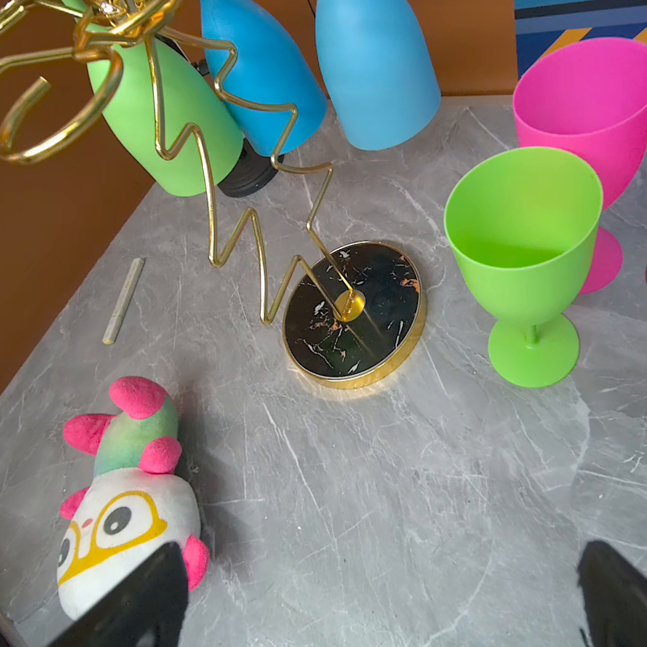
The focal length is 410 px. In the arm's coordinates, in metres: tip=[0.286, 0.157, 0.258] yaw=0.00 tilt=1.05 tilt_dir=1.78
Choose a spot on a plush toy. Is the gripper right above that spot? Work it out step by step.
Plush toy: pixel (136, 510)
Where the gripper would land: (496, 582)
Error right in the picture ~ -0.274 m
Error up in the picture ~ 0.049 m
Picture right, in the arm's axes = (cos(yaw), sin(yaw)) = (cos(0.00), sin(0.00)) = (1.000, 0.000)
Picture up, in the arm's axes = (-sin(yaw), cos(yaw)) = (0.000, 1.000)
Move = error right * picture right + error up * picture up = -0.274 * (1.000, 0.000) + 0.049 * (0.000, 1.000) = (-0.274, 0.049) m
Target = tip + move = (0.286, 0.157) + (-0.274, 0.049) = (0.012, 0.206) m
Distance to move = sqrt((-0.274)**2 + 0.049**2) = 0.278 m
Lined up (within 0.02 m)? 0.278 >= 0.02, so no
